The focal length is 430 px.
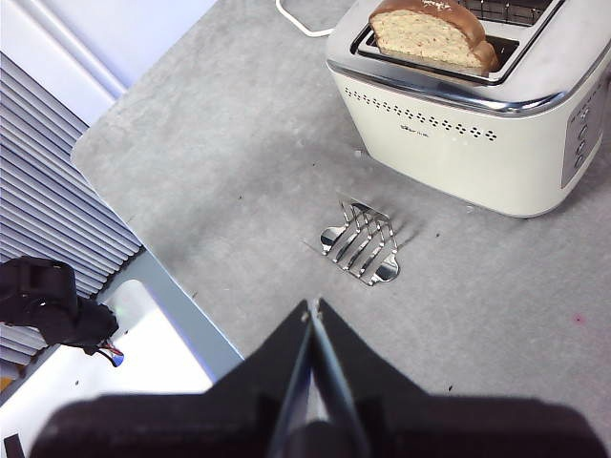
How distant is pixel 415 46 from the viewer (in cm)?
36.8

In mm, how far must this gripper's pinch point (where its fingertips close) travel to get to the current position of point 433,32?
299

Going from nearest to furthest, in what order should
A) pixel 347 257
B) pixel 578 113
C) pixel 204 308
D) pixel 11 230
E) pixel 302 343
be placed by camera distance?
pixel 302 343
pixel 578 113
pixel 347 257
pixel 204 308
pixel 11 230

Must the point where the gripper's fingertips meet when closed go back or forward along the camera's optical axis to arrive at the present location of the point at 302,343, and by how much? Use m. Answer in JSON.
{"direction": "back", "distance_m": 0.023}

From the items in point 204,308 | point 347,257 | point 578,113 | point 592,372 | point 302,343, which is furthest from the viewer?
point 204,308

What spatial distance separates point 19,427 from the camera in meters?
0.594

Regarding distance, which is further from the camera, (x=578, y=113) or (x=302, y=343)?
(x=578, y=113)

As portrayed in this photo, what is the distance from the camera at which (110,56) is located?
1199 mm

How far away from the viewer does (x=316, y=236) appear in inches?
21.72

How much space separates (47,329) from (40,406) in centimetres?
17.2

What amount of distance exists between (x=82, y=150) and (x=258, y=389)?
937mm

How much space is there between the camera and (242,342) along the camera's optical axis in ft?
1.703

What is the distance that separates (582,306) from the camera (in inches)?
15.61

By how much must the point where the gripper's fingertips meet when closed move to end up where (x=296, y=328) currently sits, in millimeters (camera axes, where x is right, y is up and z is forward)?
(-5, 5, -17)

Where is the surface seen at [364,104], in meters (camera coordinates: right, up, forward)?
(0.052, 0.126, 0.441)

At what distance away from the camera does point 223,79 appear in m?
0.802

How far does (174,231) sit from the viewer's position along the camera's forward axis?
65.8cm

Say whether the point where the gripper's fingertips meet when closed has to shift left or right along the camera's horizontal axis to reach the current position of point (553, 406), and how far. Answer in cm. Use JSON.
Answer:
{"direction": "right", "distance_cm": 3.1}

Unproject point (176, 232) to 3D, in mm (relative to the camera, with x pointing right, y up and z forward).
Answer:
(-208, -7, 655)

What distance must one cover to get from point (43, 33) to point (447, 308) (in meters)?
1.190

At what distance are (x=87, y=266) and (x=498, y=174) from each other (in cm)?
165.7

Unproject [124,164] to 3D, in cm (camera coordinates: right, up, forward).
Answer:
(-34.6, 11.6, 79.4)

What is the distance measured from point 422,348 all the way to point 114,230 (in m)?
1.475

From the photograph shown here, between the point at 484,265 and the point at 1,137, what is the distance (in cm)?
135.9

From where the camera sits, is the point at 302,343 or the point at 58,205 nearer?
the point at 302,343

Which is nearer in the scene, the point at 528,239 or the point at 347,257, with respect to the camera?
the point at 528,239

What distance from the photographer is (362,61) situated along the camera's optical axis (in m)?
0.406
